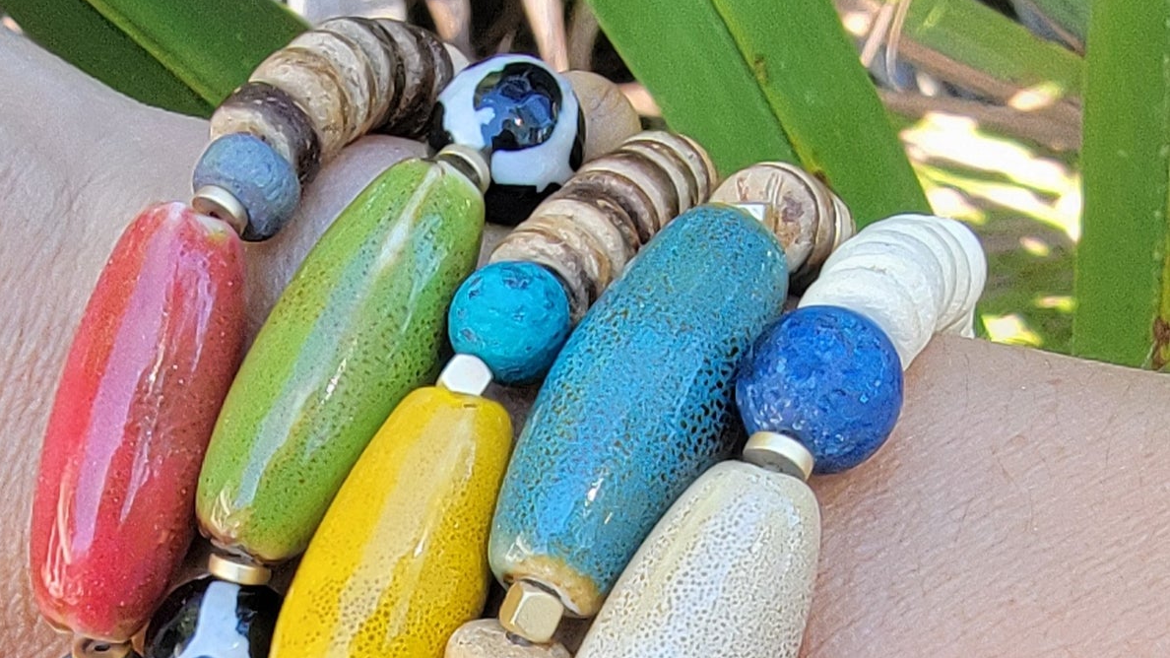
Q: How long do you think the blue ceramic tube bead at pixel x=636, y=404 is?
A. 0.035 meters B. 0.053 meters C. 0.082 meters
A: A.
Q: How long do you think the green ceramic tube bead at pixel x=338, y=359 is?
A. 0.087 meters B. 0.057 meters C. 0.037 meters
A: C.
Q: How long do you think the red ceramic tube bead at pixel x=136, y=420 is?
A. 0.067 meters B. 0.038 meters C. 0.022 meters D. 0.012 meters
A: B.
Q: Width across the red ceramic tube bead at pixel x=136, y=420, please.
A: 0.014 meters
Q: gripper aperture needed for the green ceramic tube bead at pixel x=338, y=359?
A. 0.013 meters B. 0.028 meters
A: A.
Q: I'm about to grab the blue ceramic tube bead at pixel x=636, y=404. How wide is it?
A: 0.016 meters
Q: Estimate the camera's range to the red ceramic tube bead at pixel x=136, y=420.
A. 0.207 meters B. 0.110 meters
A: A.
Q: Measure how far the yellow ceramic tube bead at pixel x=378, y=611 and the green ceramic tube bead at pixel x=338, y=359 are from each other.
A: 0.023 meters
